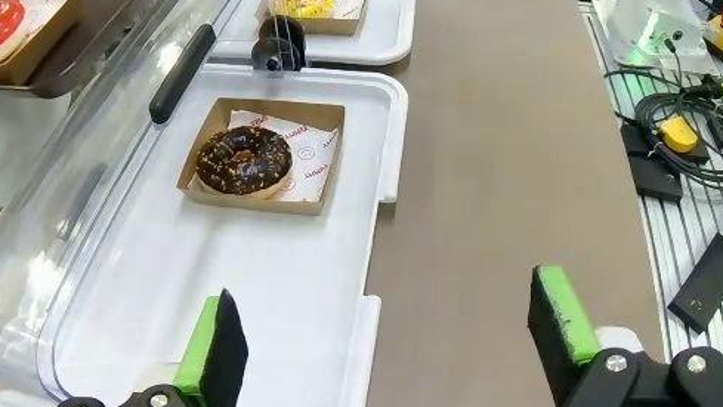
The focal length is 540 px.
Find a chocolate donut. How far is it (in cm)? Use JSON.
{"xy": [243, 160], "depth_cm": 51.1}
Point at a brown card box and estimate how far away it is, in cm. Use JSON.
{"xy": [318, 116], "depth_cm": 56.1}
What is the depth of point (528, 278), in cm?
43.7
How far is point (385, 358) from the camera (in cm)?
39.3
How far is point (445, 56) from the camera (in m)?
0.665
